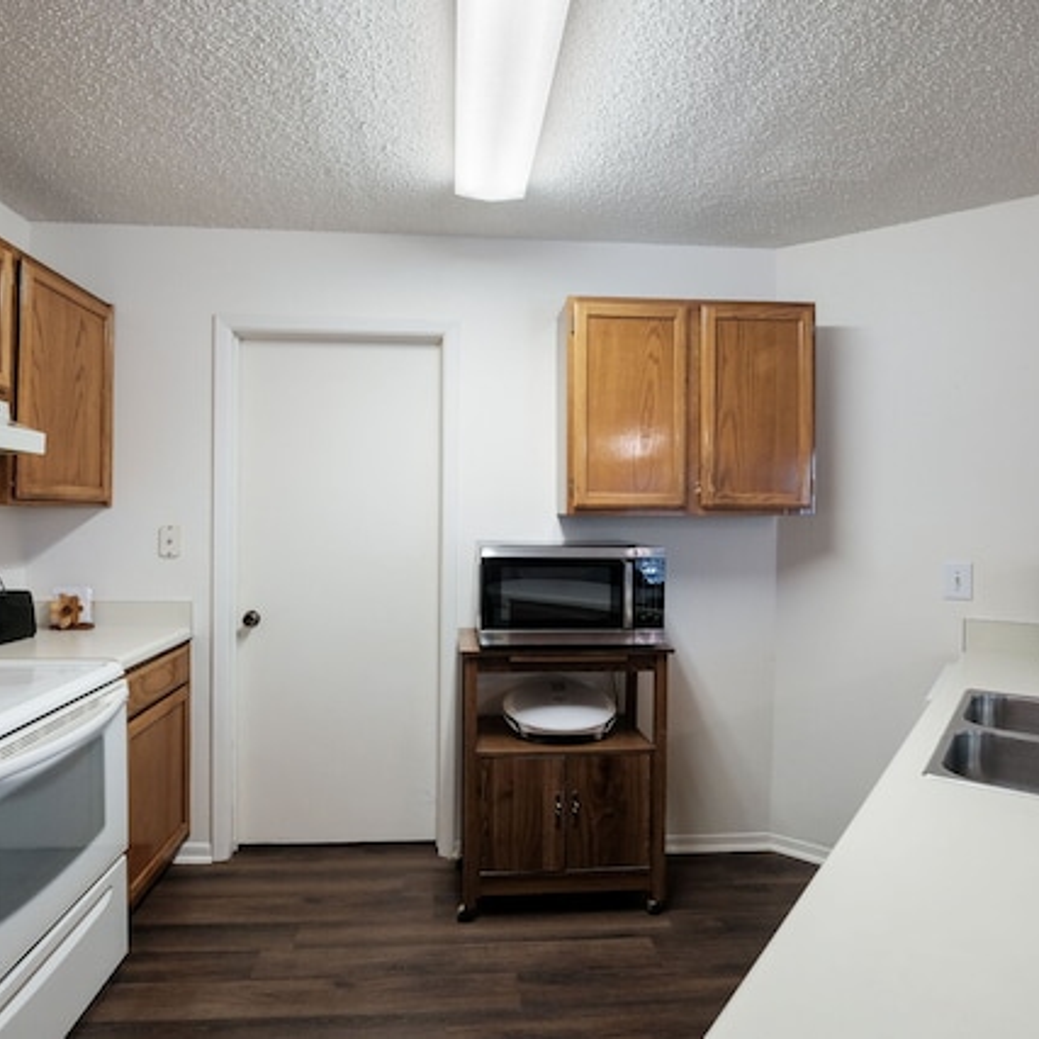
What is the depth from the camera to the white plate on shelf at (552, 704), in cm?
218.0
